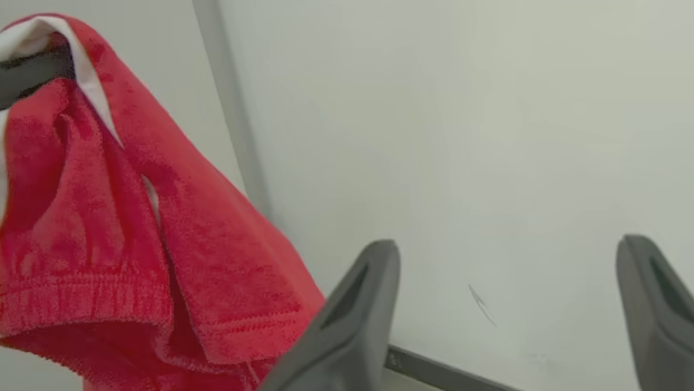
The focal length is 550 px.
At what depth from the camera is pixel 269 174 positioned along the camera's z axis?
69.5 centimetres

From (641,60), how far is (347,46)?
0.289 metres

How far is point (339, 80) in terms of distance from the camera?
1.997ft

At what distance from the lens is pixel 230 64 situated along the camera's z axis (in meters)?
0.698

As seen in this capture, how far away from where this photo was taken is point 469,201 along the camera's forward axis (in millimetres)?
543

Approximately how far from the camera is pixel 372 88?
58.6 cm

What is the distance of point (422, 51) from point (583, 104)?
0.532 ft

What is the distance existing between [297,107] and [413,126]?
5.75 inches

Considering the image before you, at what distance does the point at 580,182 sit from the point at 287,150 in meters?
0.338

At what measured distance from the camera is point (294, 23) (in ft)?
2.061

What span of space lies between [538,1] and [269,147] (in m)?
0.350

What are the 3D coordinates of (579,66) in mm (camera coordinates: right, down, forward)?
(193, -111, 451)

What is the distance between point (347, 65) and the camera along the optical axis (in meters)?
0.598

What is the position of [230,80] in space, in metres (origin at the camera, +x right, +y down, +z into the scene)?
(-0.127, -0.128, 0.702)

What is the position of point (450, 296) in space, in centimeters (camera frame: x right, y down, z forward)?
(10.8, 10.6, 57.8)

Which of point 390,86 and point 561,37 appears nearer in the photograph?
point 561,37

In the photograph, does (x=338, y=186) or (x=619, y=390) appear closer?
(x=619, y=390)

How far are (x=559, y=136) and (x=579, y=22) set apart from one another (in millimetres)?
93

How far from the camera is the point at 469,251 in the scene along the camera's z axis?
1.816 feet

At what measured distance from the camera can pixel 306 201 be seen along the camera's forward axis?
2.194 ft
